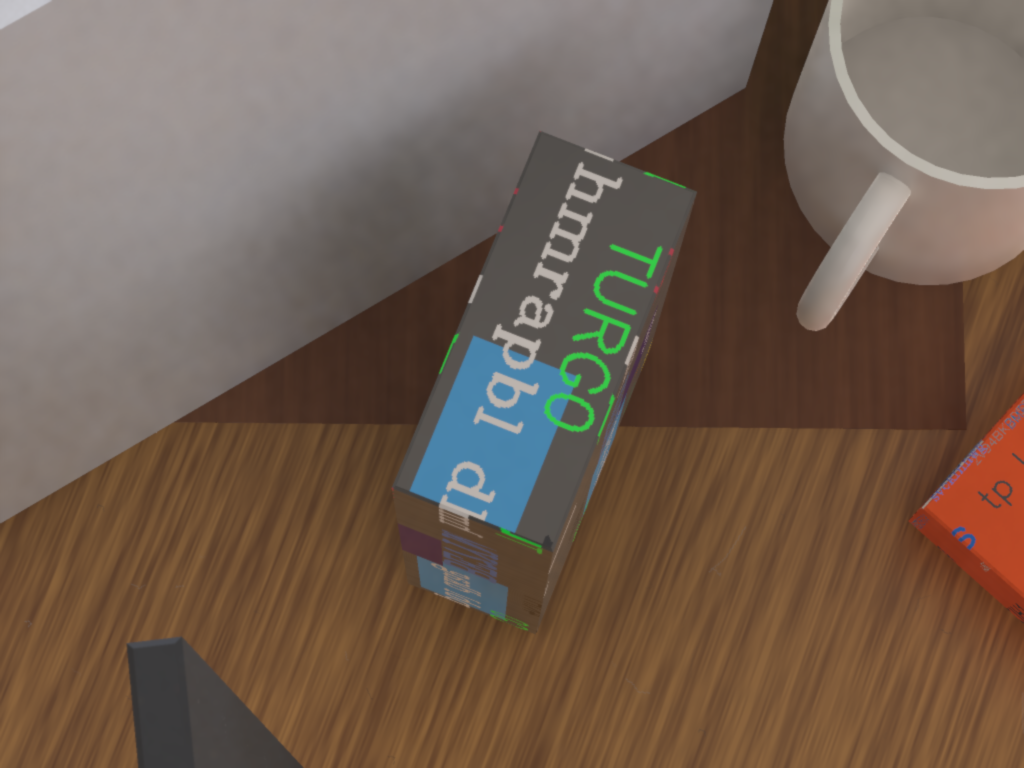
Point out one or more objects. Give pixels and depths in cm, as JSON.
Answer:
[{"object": "mug", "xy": [932, 109], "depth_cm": 82.3}]

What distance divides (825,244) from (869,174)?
0.261 ft

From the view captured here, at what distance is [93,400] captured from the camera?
0.732m

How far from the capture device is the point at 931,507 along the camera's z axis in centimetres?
77.8

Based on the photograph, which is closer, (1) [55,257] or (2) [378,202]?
(1) [55,257]

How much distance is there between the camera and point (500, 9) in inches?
24.46

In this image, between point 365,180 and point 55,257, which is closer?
point 55,257

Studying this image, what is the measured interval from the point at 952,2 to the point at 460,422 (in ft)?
0.845

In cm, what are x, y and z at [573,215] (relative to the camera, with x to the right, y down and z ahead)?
(1.4, -3.9, 64.4)

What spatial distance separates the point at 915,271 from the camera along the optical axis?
0.803m

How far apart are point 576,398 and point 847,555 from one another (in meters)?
0.190

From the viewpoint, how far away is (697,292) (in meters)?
0.815

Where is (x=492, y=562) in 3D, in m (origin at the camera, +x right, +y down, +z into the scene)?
(-0.005, 0.044, 0.684)

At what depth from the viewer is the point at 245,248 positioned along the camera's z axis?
2.236ft

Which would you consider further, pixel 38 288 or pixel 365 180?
pixel 365 180

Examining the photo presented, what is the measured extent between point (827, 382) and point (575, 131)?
0.112 m

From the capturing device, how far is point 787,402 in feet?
2.655

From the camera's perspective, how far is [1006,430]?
0.782 metres
